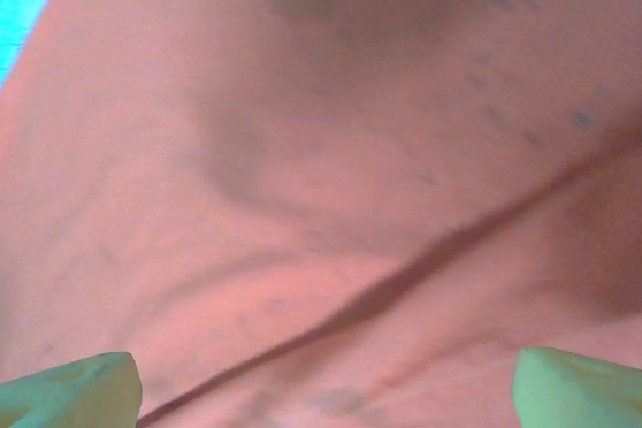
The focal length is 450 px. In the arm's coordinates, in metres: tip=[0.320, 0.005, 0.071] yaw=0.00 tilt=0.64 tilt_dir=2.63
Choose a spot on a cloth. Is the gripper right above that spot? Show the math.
Cloth: at (315, 168)
Going straight down, the gripper lands at: (429, 286)
Gap right in the image ≈ -0.042 m
Gap up in the image ≈ 0.037 m
Image right, in the arm's axes = (cos(yaw), sin(yaw)) = (cos(0.00), sin(0.00)) = (1.000, 0.000)
Image up, in the arm's axes = (-sin(yaw), cos(yaw)) = (0.000, 1.000)
Move = gap right * image right + gap up * image up = -0.042 * (1.000, 0.000) + 0.037 * (0.000, 1.000) = (-0.042, 0.037) m
New position = tip + move = (0.320, 0.005) + (-0.042, 0.037) = (0.278, 0.042) m
Distance to move = sqrt((-0.042)^2 + 0.037^2) = 0.056 m
Lined up (within 0.02 m)? 0.056 >= 0.02, so no
